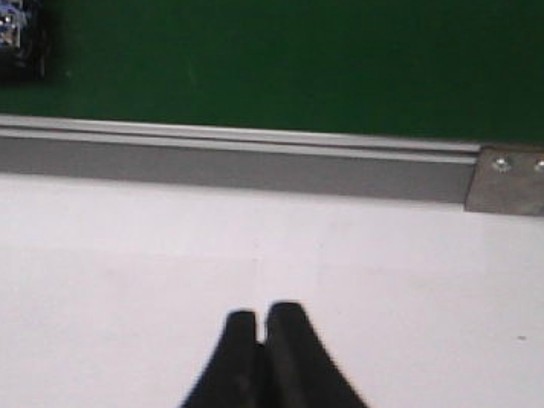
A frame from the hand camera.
**Question:** Find the depth of the spot at pixel column 90, row 288. (in centimeters) Digits only.
**Answer:** 36.4

**Question:** Work out how far the spot at pixel column 199, row 179 is from the camera's viewpoint. (in centimeters) Digits only.
**Answer:** 37.9

**Question:** Compute the depth of the spot at pixel column 155, row 83 in camera coordinates. (in centimeters) Digits only.
**Answer:** 31.9

**Question:** Estimate the distance from the camera to the spot at pixel column 142, row 57. (in centimeters) Digits only.
**Answer:** 32.4

**Question:** How far away does the spot at pixel column 289, row 0 sit from the point where this was shot (centimeters)? Digits only.
**Answer:** 32.6

**Question:** Next, the distance between the spot at pixel column 90, row 288 and the spot at pixel column 199, row 179. (in centimeters) Digits only.
**Answer:** 7.4

**Question:** Compute the depth of the spot at pixel column 200, row 118 in camera coordinates. (in centimeters) Digits only.
**Answer:** 31.0

